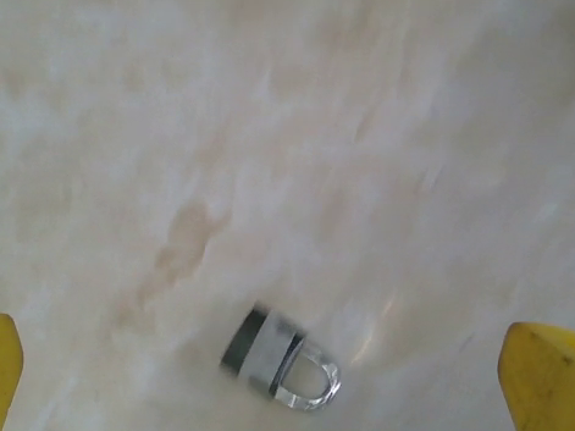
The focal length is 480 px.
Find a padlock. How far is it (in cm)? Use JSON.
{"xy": [267, 342], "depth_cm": 21.7}
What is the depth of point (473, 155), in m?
0.249
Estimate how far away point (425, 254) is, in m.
0.232
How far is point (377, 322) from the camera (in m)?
0.223
